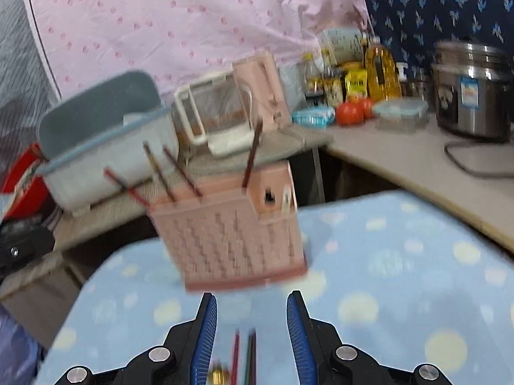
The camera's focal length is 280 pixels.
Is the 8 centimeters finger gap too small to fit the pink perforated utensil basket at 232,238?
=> yes
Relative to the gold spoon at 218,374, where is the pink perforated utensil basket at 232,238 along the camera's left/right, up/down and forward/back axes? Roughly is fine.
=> 1 centimeter to the right / 15 centimeters up / 7 centimeters forward
